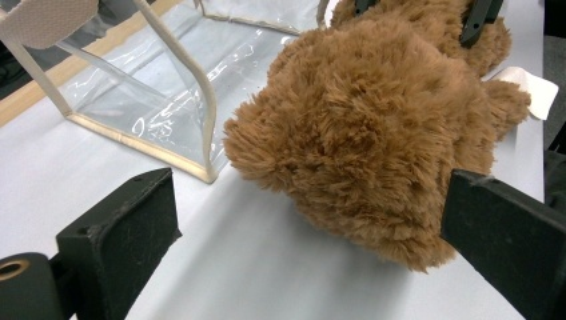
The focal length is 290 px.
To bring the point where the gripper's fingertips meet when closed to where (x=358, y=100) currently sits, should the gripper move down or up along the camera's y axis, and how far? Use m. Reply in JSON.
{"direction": "up", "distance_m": 0.032}

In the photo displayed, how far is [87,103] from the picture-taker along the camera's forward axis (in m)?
0.334

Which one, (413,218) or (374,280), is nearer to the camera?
(413,218)

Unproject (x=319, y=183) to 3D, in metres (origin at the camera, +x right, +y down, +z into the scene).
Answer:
(0.017, 0.011, 0.136)

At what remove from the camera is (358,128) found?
0.119 metres

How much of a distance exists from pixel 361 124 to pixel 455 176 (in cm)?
4.7

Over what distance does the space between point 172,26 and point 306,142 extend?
0.393m

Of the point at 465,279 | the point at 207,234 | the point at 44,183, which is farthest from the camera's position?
the point at 44,183

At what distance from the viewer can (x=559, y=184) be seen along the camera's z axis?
0.331m

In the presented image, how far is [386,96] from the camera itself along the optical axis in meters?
0.117

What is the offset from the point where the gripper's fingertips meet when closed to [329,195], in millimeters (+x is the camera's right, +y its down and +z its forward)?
(12, 9, 23)

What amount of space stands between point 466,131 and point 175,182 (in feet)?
0.725

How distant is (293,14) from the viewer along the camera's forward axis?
0.420 metres

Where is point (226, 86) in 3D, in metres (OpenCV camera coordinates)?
(-0.065, -0.085, 0.333)

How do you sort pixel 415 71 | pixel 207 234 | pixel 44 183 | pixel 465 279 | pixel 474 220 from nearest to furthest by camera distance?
pixel 474 220 < pixel 415 71 < pixel 465 279 < pixel 207 234 < pixel 44 183

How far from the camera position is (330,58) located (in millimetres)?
126

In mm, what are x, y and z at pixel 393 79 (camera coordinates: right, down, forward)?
(45, -33, 118)

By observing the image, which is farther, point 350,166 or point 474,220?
point 350,166

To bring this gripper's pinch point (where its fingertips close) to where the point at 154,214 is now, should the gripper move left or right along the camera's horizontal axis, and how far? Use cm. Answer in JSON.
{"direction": "left", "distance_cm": 4.4}

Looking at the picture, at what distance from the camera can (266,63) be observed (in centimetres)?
35.2

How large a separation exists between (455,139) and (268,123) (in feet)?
0.281

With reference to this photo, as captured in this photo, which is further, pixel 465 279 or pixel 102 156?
pixel 102 156

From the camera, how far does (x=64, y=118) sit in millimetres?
322

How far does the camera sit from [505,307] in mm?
175

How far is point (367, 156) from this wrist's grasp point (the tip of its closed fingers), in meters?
0.027

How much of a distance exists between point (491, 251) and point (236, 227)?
0.180 m

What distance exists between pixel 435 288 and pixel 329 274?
68 millimetres
